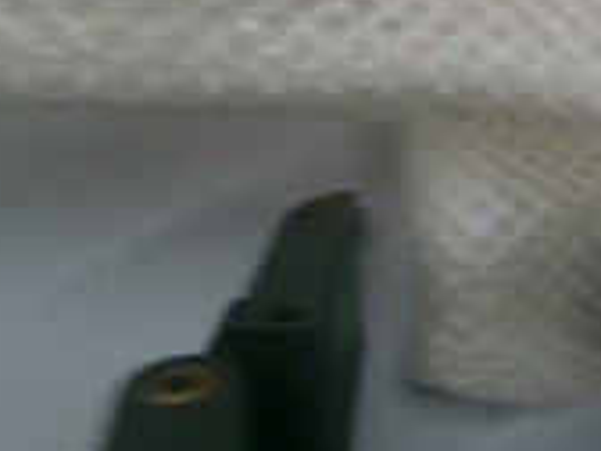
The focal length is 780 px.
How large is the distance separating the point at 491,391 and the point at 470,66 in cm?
4.5

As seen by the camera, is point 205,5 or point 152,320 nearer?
point 205,5

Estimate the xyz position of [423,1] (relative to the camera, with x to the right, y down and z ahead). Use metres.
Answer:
(0.015, -0.027, 0.093)

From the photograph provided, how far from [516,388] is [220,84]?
58 millimetres

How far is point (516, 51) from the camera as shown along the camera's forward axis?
0.305ft

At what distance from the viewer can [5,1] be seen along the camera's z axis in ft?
0.291

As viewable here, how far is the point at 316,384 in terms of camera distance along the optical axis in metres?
0.075

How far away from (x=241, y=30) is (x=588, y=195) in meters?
0.054

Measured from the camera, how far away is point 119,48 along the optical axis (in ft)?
0.297

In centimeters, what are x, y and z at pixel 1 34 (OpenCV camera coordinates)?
(-3.2, -2.1, 8.9)

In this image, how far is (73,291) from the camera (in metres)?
0.131

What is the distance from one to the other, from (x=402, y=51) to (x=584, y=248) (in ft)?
0.129

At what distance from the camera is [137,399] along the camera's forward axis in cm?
7.2

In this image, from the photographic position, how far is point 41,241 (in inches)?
5.28

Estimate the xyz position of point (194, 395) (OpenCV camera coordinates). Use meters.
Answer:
(-0.009, 0.015, 0.073)

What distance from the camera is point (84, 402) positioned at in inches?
4.90

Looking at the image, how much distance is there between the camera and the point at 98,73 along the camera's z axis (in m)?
0.091

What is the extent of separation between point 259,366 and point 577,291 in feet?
0.177

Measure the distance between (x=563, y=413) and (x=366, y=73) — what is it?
0.058 metres
